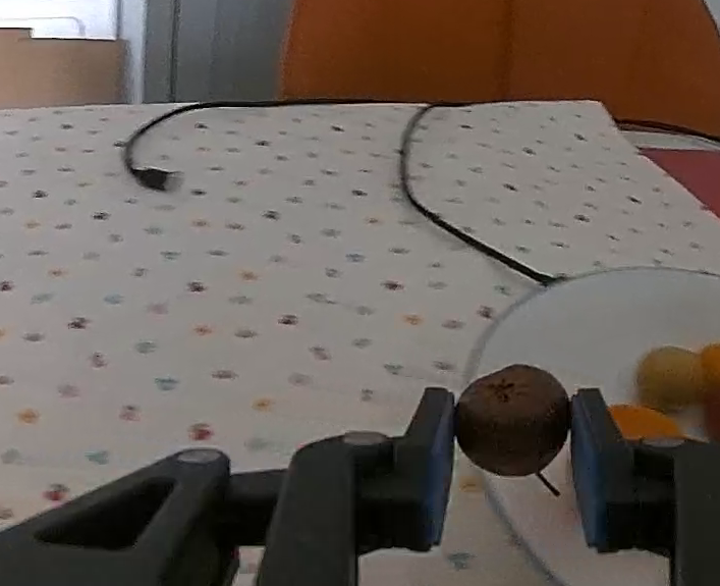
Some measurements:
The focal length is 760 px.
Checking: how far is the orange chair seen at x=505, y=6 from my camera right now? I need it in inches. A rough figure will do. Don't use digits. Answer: twenty-eight inches
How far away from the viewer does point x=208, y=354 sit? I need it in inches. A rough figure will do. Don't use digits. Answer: twelve inches
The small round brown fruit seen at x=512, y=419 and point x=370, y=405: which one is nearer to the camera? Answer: the small round brown fruit seen at x=512, y=419
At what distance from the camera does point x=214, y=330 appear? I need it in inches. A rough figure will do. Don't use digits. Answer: twelve inches
